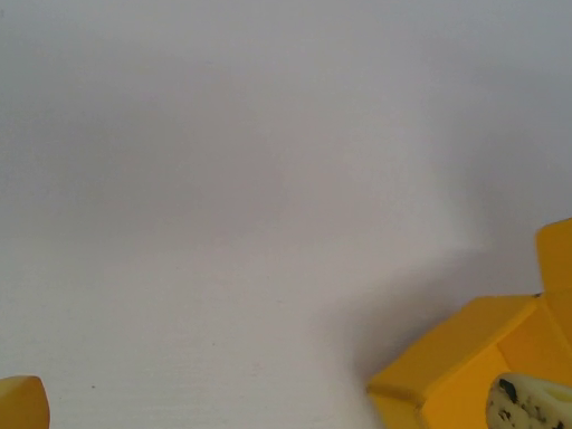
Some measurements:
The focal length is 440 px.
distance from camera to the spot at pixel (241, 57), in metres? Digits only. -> 0.266
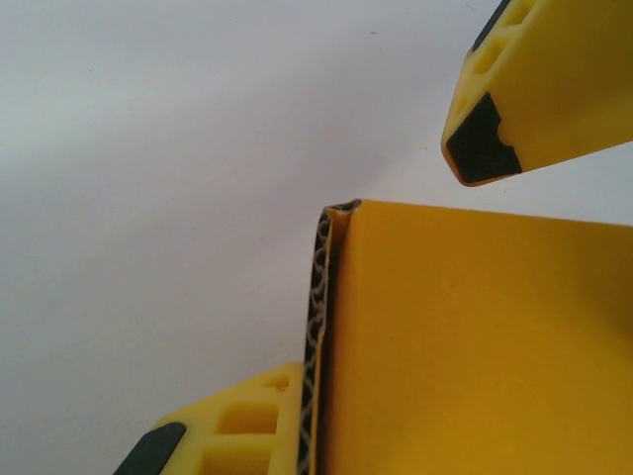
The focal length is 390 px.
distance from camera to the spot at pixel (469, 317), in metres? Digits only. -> 0.062
